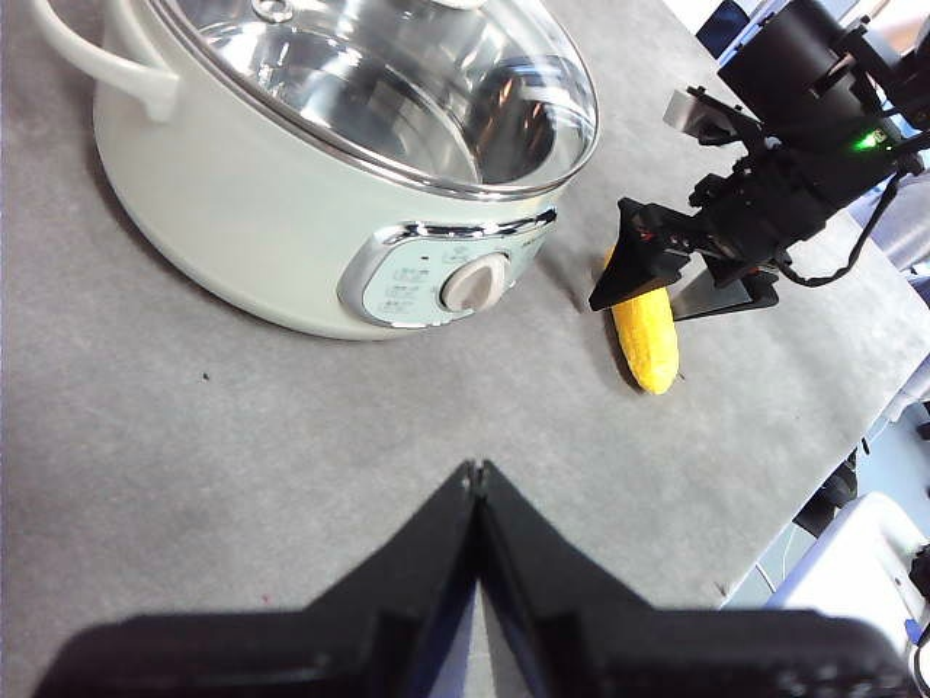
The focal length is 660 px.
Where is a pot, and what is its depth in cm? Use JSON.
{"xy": [249, 204], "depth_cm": 28.2}
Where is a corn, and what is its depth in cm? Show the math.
Pixel: (643, 335)
Endpoints: (622, 352), (678, 336)
Size in pixels = √((678 − 622)² + (352 − 336)²) = 58 px
Real size ≈ 4.3 cm
Depth = focal length × real size / size in pixels = 660 × 4.3 / 58 = 48.9 cm
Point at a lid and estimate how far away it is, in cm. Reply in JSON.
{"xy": [409, 87], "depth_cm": 44.4}
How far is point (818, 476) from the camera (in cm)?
52.5
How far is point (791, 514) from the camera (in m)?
0.485
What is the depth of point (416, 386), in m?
0.387
